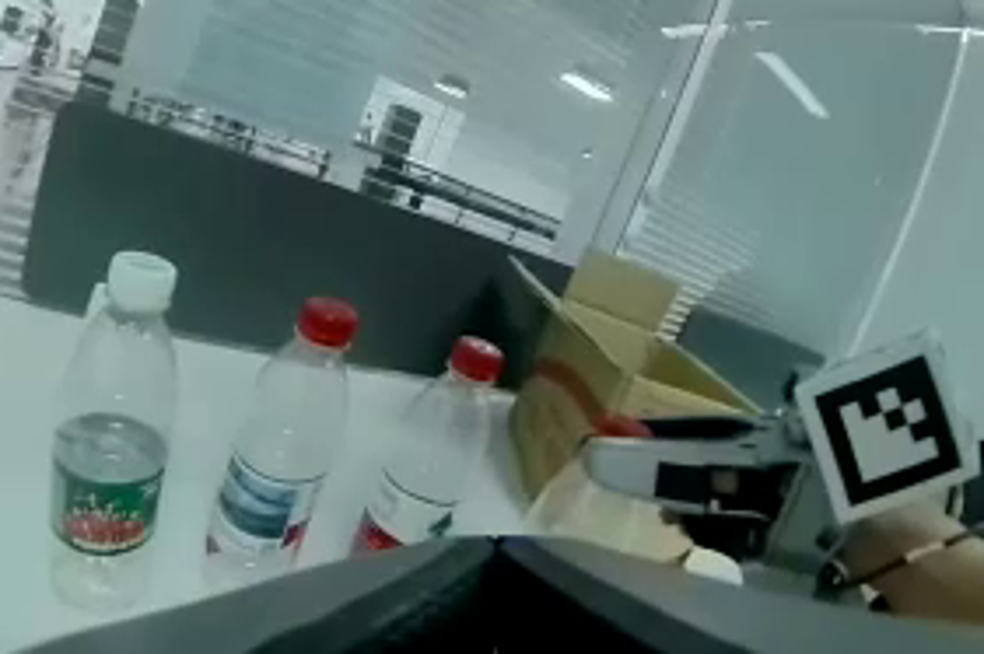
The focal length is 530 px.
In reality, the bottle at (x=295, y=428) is 5.4 cm wide.
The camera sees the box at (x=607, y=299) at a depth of 78.8 cm.
